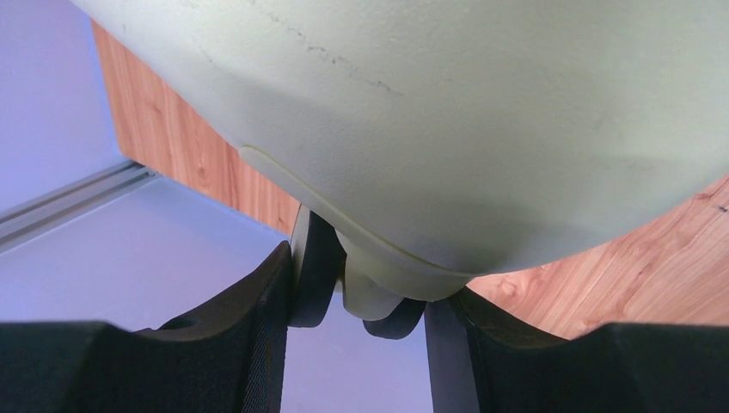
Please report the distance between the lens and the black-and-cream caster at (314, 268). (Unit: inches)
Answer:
It's about 4.6 in away.
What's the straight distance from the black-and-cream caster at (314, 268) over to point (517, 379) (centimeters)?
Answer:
My estimate is 7.1 cm.
